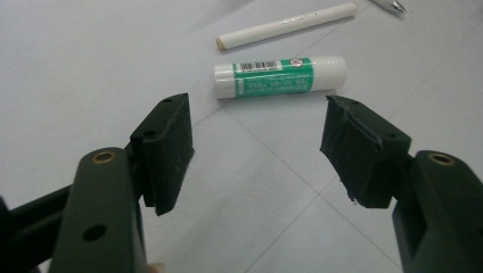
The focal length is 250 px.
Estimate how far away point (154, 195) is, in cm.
8.4
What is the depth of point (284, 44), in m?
0.226
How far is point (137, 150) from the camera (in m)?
0.080
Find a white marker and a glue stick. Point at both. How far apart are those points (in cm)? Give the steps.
White marker: pixel (245, 36), depth ≈ 21.8 cm
Glue stick: pixel (299, 75), depth ≈ 17.6 cm
Offset in the image plane ≈ 5.8 cm
Depth offset = 21.8 − 17.6 = 4.2 cm
Distance = √(offset in the image plane² + depth offset²) = √(5.8² + 4.2²) = 7.2 cm
